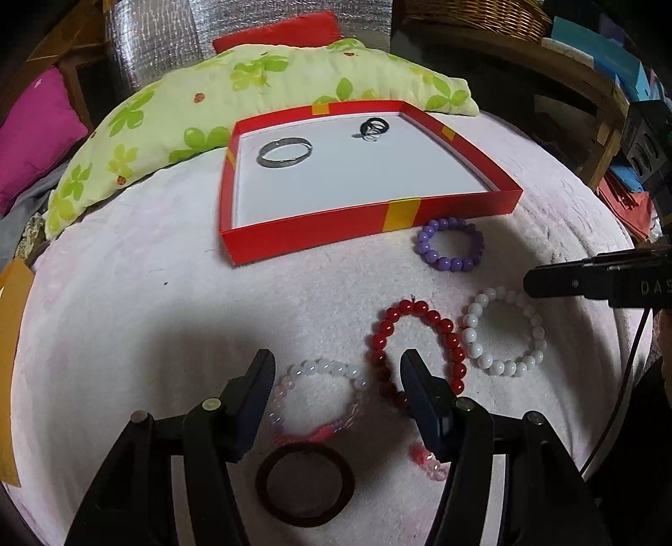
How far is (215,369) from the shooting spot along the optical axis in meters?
0.137

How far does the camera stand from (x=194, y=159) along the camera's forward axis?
0.302 m

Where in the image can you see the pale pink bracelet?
(324, 395)

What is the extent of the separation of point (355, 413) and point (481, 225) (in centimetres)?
18.4

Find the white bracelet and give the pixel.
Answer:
[504, 332]

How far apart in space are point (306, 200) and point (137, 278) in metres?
0.167

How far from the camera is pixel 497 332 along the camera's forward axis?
0.466 ft

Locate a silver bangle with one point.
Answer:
(286, 151)

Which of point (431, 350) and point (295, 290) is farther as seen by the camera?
point (295, 290)

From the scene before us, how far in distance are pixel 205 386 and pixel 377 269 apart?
5.27 inches

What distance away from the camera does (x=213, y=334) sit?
150 millimetres

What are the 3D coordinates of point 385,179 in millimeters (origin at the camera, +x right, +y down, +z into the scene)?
(48, -104, 228)

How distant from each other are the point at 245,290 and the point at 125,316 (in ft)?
0.363

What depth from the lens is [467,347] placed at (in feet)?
0.452

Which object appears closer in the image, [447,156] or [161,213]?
[161,213]

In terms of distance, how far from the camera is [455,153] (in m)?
0.265

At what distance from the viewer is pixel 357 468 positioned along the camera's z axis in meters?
0.106

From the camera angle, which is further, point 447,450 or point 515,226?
point 515,226

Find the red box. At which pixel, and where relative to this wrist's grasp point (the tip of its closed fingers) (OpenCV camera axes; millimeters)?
(303, 240), offset (-22, -68, 45)

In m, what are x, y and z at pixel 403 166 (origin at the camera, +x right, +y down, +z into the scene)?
(0.071, -0.127, 0.243)

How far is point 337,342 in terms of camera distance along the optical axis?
0.476 ft
